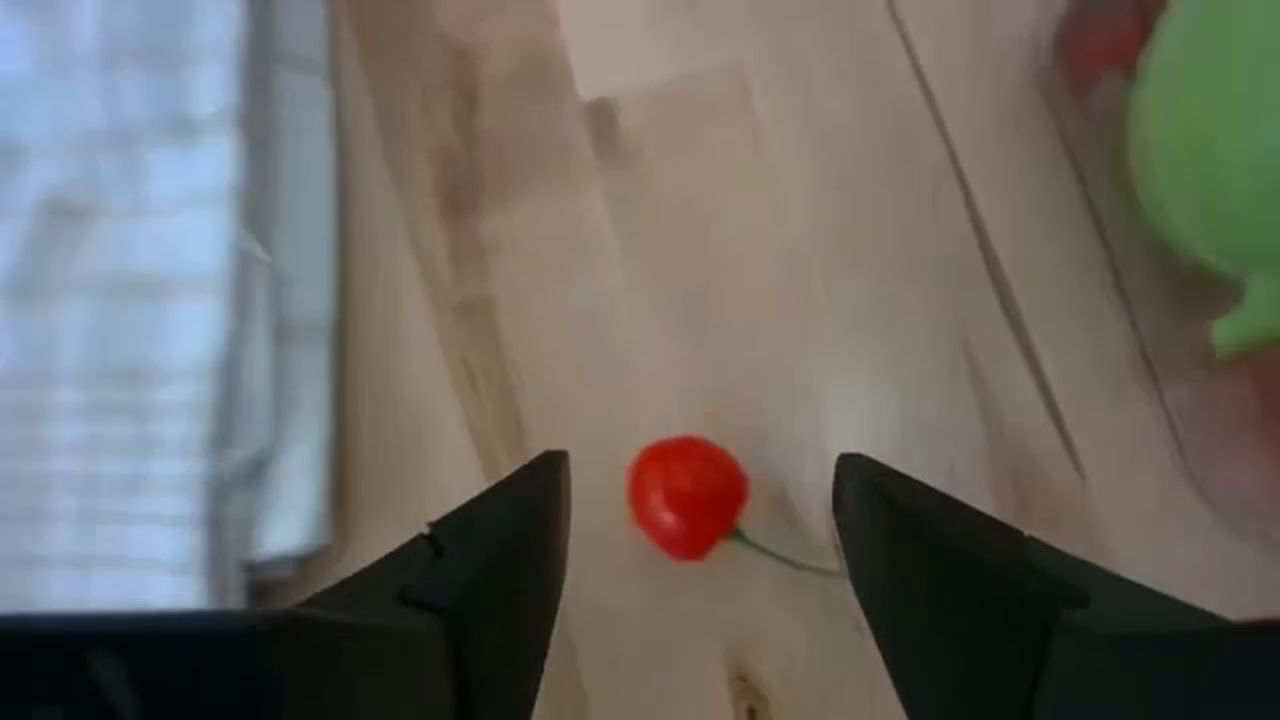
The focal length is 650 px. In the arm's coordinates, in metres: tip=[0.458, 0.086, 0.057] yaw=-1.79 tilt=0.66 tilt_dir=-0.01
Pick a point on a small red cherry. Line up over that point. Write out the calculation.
Small red cherry: pixel (687, 497)
Where the gripper would land: (713, 492)
Gap right in the image ≈ -0.005 m
Gap up in the image ≈ -0.001 m
Image right, in the arm's axes = (cos(yaw), sin(yaw)) = (cos(-1.79), sin(-1.79)) = (-0.217, -0.976)
Image up, in the arm's axes = (-sin(yaw), cos(yaw)) = (0.976, -0.217)
Move = gap right × image right + gap up × image up = -0.005 × (-0.217, -0.976) + (-0.001) × (0.976, -0.217) = (0.000, 0.005) m
Goal = tip + move = (0.458, 0.086) + (0.000, 0.005) = (0.458, 0.091) m
Length of the move = √(0.000² + 0.005²) = 0.005 m
Lined up before moving (within 0.02 m)? 0.005 < 0.02, so yes
